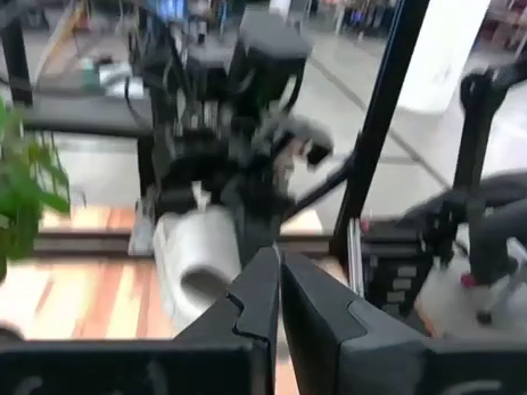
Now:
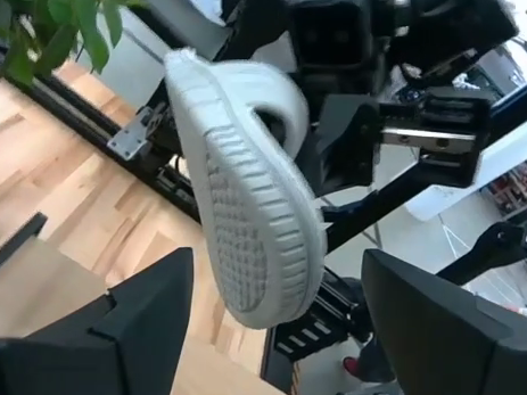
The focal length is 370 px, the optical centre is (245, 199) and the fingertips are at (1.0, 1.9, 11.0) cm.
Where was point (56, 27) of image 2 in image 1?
[15, 211]
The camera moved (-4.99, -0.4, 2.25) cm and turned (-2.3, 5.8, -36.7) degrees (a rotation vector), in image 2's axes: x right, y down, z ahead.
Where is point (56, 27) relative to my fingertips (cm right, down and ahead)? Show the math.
In image 1: (15, 211)
Lens distortion: small
With the camera's turn undone = (15, 211) rotated by (2.3, -5.8, 36.7) degrees = (7, 35)
Parallax in x = 7 − 56 = -49 px
Pixels from centre = 7 − 245 = -238 px
Depth = (focal length × move right − pixels from centre × move ahead) / parallax = (370 × (-4.99) − (-238) × 2.25) / (-49) = (-1846.3 − (-535.5)) / (-49) = -1310.8 / (-49) = 26.8 cm
Right of the camera ≈ -13.9 cm
Down from the camera ≈ -12.5 cm
Offset = (right, down, depth) − fingertips = (-13.9, -12.5, 26.8) − (1.0, 1.9, 11.0) = (-14.9, -14.4, 15.8) cm
Between the fingers? no
